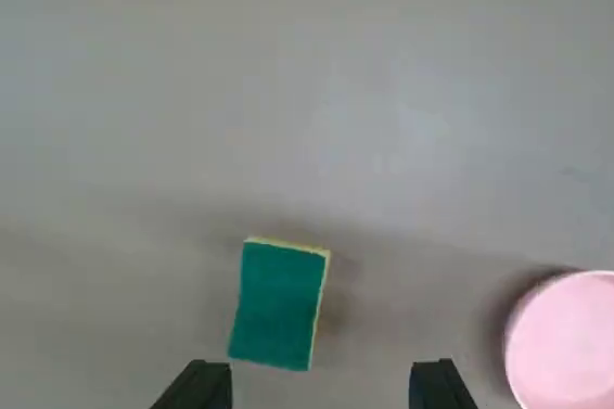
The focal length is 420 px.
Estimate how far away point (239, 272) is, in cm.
36.5
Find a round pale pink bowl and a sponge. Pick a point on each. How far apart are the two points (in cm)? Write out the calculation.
Round pale pink bowl: pixel (597, 340), depth ≈ 35.4 cm
Sponge: pixel (283, 275), depth ≈ 34.1 cm
Gap across the image ≈ 27.0 cm
Depth gap = 35.4 - 34.1 = 1.3 cm
Distance = √(gap across the image² + depth gap²) = √(27.0² + 1.3²) = 27.0 cm
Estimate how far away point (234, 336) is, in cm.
34.7
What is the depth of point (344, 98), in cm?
34.5
